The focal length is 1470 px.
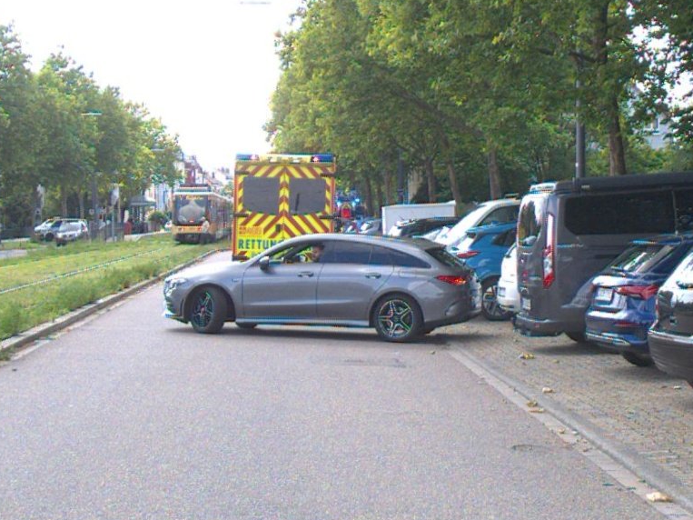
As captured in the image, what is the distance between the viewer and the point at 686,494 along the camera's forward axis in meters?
8.63

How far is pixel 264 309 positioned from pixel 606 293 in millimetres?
6699

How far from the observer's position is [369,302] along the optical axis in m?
20.5

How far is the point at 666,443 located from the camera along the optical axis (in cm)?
1047

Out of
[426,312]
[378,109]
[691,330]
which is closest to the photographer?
[691,330]

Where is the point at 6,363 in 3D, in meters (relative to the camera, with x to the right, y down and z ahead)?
(-3.62, 1.05, 15.81)

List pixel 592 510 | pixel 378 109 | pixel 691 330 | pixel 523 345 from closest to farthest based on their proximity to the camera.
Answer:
pixel 592 510
pixel 691 330
pixel 523 345
pixel 378 109

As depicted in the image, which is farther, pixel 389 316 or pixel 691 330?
pixel 389 316

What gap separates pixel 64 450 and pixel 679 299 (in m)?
5.31

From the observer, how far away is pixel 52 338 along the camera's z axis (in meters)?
19.4

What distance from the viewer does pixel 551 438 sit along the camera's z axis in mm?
11032

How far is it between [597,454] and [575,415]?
70.6 inches

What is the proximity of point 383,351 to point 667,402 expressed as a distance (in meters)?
6.50

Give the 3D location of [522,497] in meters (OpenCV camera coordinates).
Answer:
(1.02, 1.32, 8.50)

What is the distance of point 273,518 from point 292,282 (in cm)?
1305

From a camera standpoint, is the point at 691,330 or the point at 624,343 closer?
the point at 691,330

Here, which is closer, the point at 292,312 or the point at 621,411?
the point at 621,411

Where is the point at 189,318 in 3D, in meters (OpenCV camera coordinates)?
(-2.25, 0.81, 21.19)

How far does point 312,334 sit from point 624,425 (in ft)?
34.4

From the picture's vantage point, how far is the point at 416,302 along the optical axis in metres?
20.3

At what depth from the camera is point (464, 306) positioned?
20.4 m

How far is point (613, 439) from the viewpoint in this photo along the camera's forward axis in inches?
422

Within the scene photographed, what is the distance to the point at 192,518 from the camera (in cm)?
779
